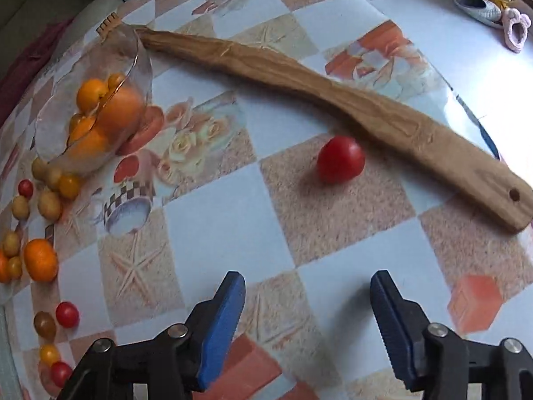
Give me the depth of the long wooden board at (313,82). Report lengths in millimeters. Roughly is fine. Just the number.
Answer: 148
From this photo, how wide is the red tomato at (340,159) (millimeters)? Roughly is fine. Just the number.
Answer: 25
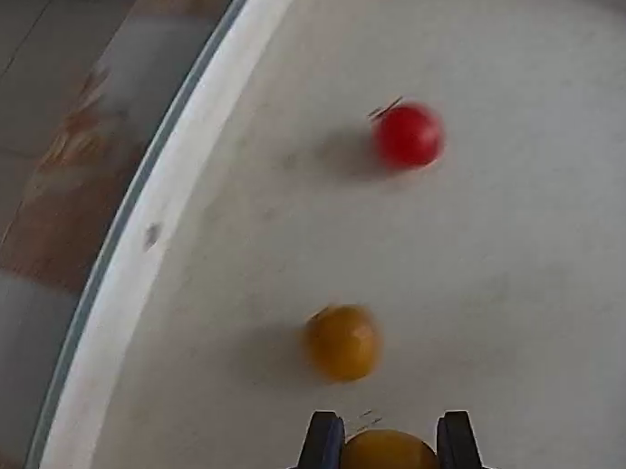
Give me the depth of the red tomato at (408,133). Report lengths in millimeters. Roughly is fine. Just the number.
Answer: 171
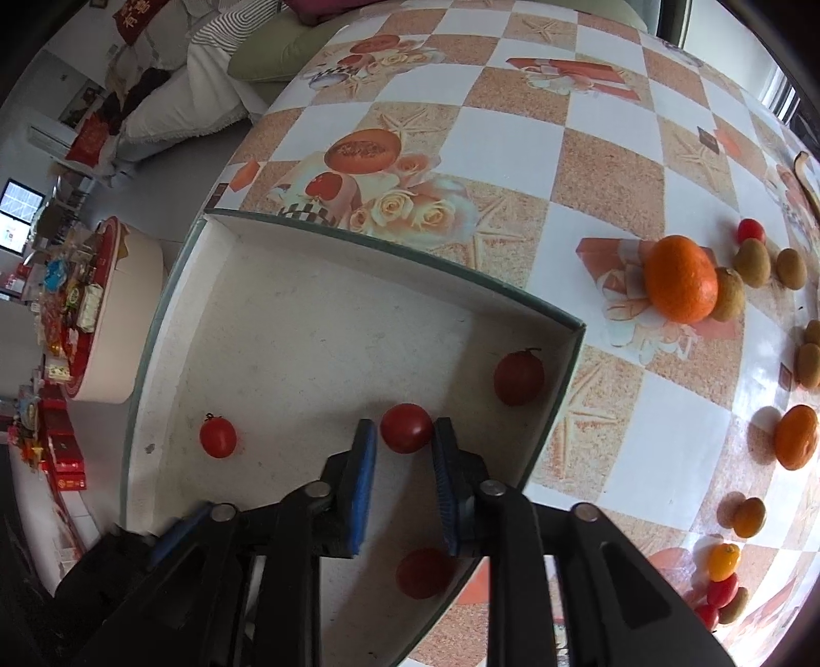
Give me the depth of the tray at (358,240). Report lengths in millimeters. Roughly is fine. Just the number.
Answer: 120
